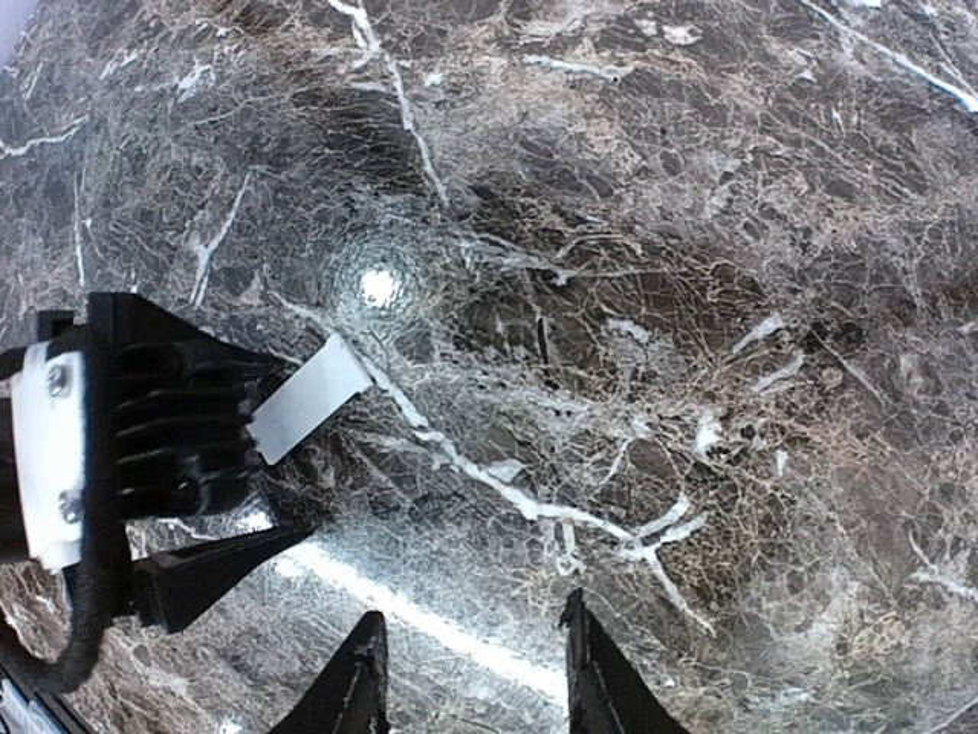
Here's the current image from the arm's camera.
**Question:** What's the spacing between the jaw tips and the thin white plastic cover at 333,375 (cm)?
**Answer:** Around 14 centimeters to the thin white plastic cover at 333,375.

